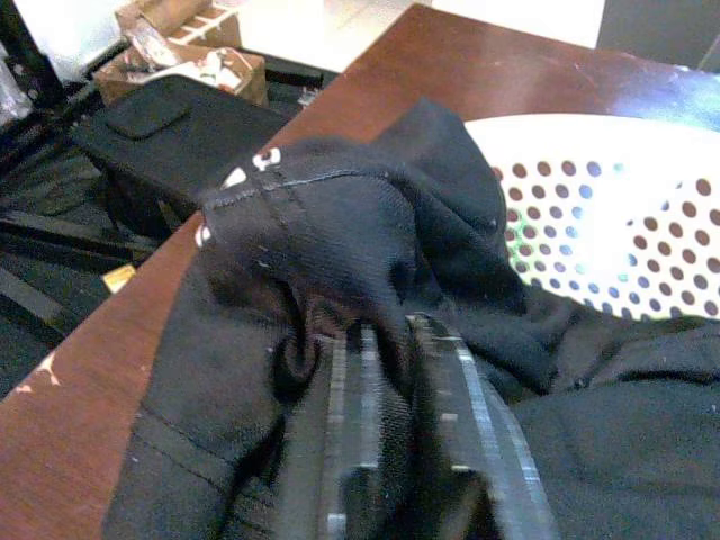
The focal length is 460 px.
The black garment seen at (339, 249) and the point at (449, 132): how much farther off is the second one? 6.7 centimetres.
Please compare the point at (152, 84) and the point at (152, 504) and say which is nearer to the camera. The point at (152, 504).
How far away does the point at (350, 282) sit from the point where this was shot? 8.9 centimetres.
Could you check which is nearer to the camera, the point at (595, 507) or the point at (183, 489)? The point at (183, 489).
